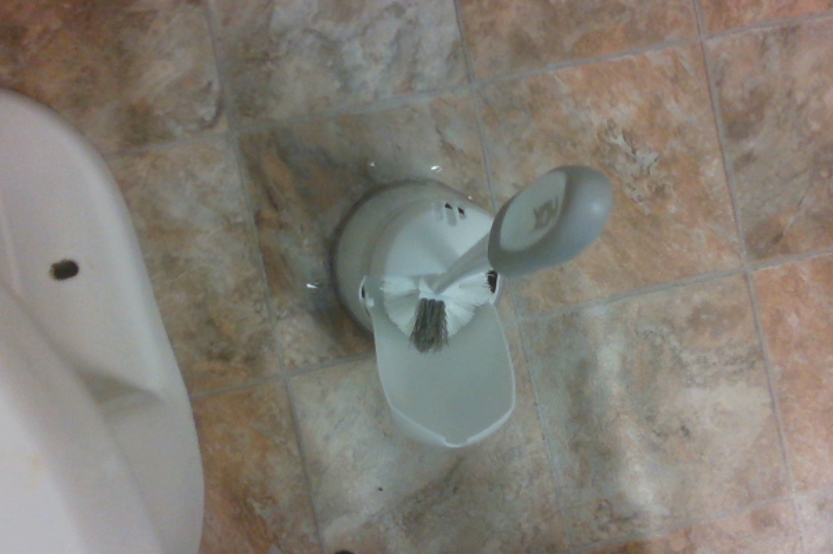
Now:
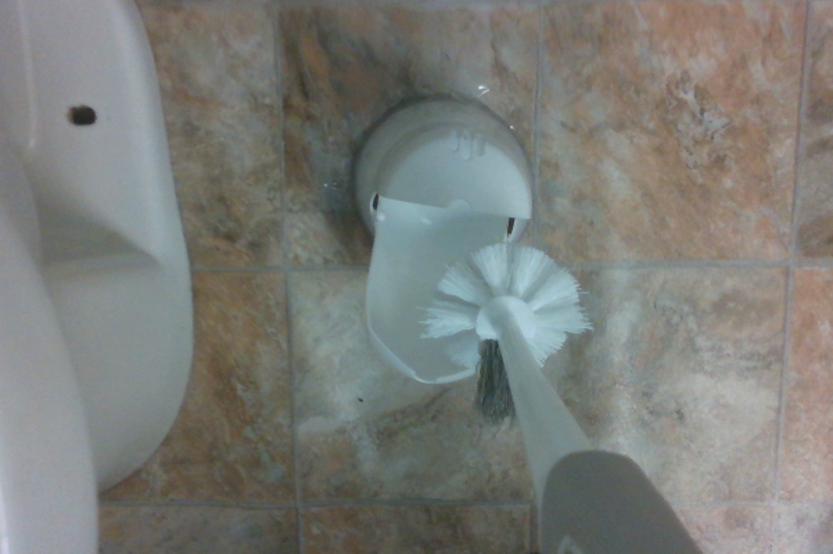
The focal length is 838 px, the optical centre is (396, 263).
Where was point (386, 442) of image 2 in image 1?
[413, 526]
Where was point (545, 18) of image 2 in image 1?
[477, 96]
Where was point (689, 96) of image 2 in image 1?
[619, 140]
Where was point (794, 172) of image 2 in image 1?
[727, 187]
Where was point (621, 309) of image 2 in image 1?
[607, 344]
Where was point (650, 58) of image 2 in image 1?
[578, 115]
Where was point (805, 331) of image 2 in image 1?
[775, 328]
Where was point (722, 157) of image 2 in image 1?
[661, 186]
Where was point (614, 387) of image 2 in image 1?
[619, 419]
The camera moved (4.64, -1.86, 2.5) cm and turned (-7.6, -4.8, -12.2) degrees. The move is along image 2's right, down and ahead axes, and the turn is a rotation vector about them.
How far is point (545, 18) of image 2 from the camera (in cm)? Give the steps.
In image 1: (477, 96)
Lens distortion: small
Without the rotation = (477, 96) rotated by (7.6, 4.8, 12.2) degrees = (600, 4)
Parallax in x = 600 - 545 = 55 px
Pixels from centre = 600 - 396 = 204 px
Depth = (focal length · move right - pixels from centre · move ahead) / parallax = (838 · 4.64 - 204 · 2.5) / 55 = (3888.32 - 510) / 55 = 3378.32 / 55 = 61.4 cm
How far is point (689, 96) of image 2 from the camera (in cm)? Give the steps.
In image 1: (619, 140)
Lens distortion: small
Without the rotation = (619, 140) rotated by (7.6, 4.8, 12.2) degrees = (737, 80)
Parallax in x = 737 - 689 = 48 px
Pixels from centre = 737 - 396 = 341 px
Depth = (focal length · move right - pixels from centre · move ahead) / parallax = (838 · 4.64 - 341 · 2.5) / 48 = (3888.32 - 852.5) / 48 = 3035.82 / 48 = 63.2 cm
